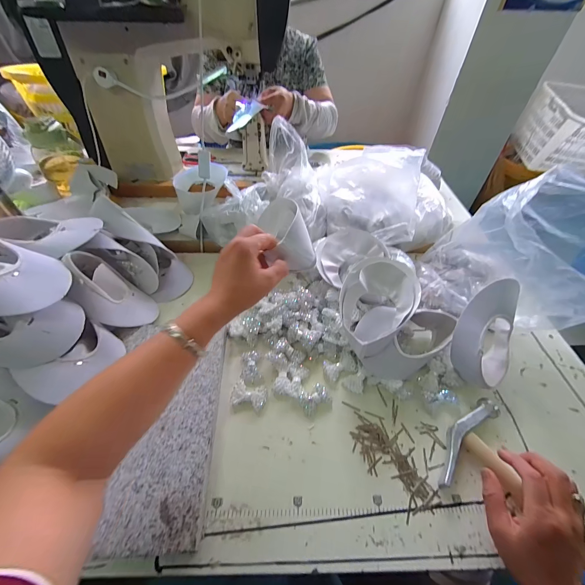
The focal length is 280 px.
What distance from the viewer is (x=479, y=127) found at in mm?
1739

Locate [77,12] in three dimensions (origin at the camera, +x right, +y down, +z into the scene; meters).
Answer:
(-0.427, -0.557, 0.551)

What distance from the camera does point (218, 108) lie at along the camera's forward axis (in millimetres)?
822

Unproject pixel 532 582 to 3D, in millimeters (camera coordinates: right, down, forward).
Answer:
(236, 286, 273)

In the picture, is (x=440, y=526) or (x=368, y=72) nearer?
(x=440, y=526)

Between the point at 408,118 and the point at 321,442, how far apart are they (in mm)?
2108

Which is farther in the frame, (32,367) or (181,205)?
(181,205)

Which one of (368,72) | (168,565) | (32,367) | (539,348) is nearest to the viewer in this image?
(168,565)

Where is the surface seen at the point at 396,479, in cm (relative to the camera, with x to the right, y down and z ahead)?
(13.5, 24.3, 36.1)

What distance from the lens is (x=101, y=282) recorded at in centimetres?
45.4

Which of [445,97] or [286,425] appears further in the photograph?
[445,97]

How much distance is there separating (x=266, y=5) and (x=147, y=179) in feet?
1.641

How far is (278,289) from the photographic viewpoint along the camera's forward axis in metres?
0.561

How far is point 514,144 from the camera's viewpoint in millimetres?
1894

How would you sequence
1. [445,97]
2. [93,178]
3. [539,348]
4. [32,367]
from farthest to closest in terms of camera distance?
[445,97]
[93,178]
[539,348]
[32,367]

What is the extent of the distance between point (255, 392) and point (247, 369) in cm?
4.2

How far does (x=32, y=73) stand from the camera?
918 millimetres

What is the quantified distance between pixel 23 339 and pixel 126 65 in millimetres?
635

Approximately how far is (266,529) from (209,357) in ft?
0.771

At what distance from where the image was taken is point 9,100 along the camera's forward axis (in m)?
1.462

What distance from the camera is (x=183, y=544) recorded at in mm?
297

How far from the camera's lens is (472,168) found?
6.124ft

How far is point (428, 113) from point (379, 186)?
149.6 centimetres
